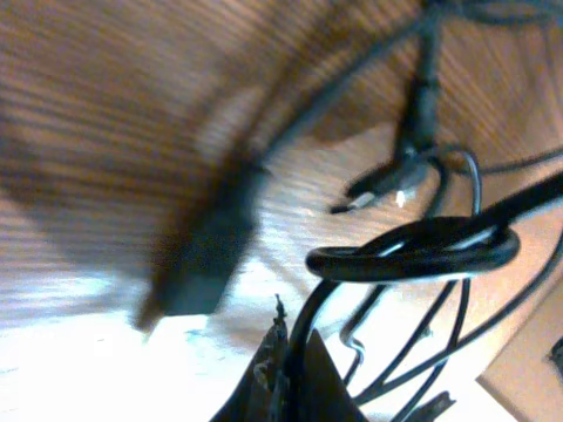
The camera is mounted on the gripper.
Depth comparison between point (114, 134) and point (314, 109): which is farther? -> Point (314, 109).
Camera-to-point (470, 148) range? Roughly is fine. -> 0.14 m.
Could you estimate how far point (311, 162) is from the camera? Roughly is fine. -> 0.09 m.
does the camera sit more than 0.2 m from point (95, 254)
(yes/no) -> No.
Taking depth into account, what's the distance between point (393, 59) and point (114, 134)? Roughly is fine. -> 0.07 m.
How far from the camera would you say point (393, 59) is? Roughly is fine. -> 0.09 m.
